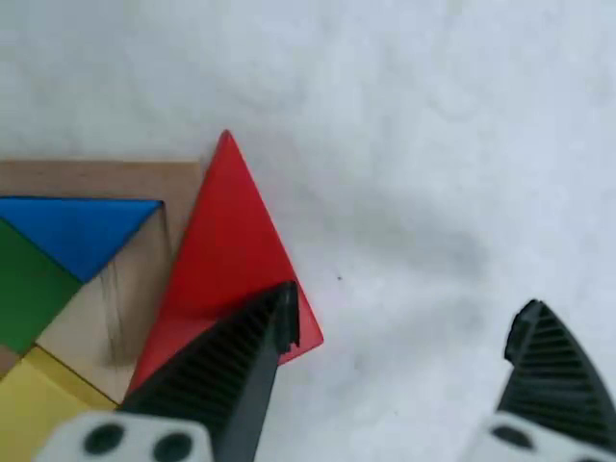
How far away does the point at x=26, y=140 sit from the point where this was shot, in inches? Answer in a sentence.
Its depth is about 4.5 inches.
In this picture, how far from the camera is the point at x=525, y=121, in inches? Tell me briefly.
Roughly 4.4 inches from the viewpoint.
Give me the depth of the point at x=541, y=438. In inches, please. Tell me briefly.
Roughly 2.8 inches from the viewpoint.
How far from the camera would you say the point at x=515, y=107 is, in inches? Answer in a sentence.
It's roughly 4.3 inches from the lens.
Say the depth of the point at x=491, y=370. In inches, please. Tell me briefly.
Roughly 5.4 inches.
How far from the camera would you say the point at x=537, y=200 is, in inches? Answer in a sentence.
Its depth is about 4.6 inches.
